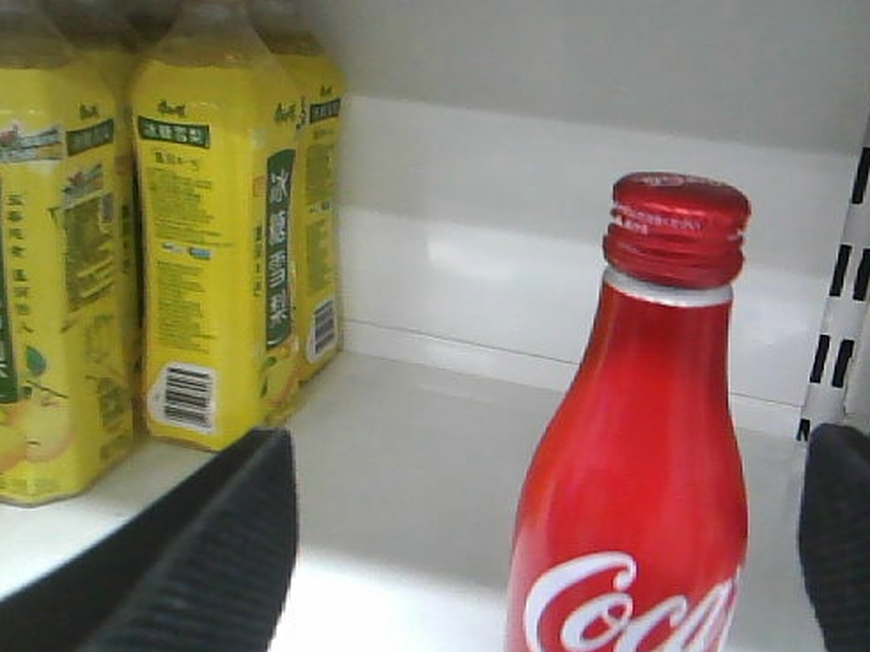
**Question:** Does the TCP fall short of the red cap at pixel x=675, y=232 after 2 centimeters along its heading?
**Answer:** yes

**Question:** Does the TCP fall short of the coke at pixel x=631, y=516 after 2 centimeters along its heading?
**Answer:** yes

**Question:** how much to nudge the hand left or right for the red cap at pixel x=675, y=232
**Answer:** 2.4 centimeters right

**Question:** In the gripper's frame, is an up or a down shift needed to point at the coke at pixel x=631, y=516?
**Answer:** down

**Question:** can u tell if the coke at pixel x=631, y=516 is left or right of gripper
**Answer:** right

